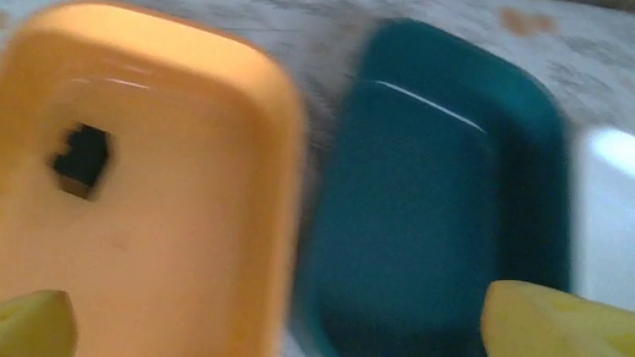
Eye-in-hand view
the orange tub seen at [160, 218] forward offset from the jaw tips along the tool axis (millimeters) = 167
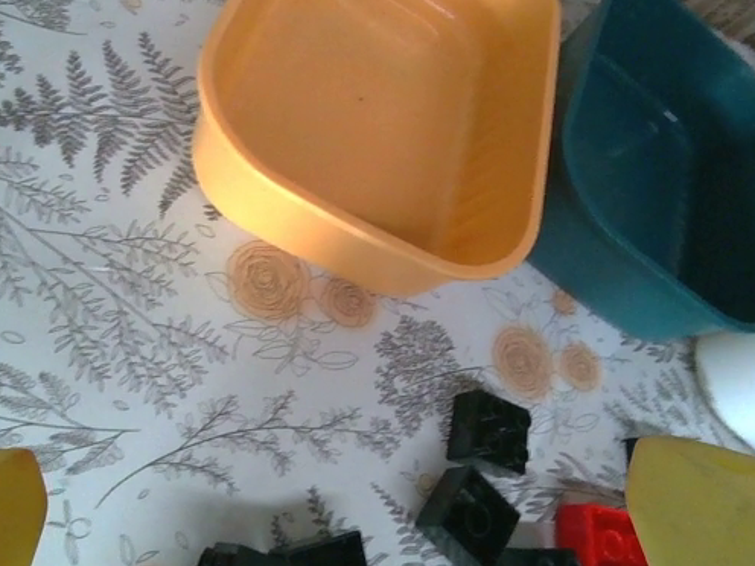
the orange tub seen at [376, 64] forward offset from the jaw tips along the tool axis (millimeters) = 297
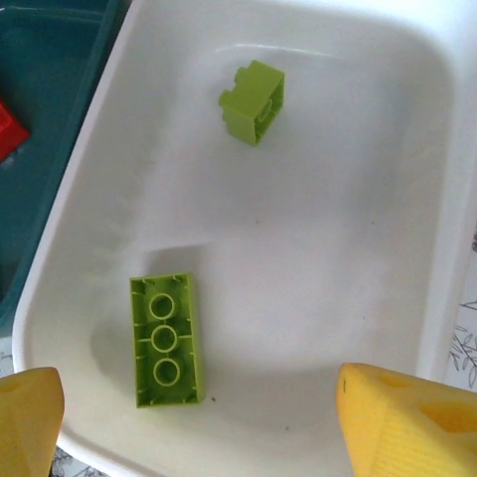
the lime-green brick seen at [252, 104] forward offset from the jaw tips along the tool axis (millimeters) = 140
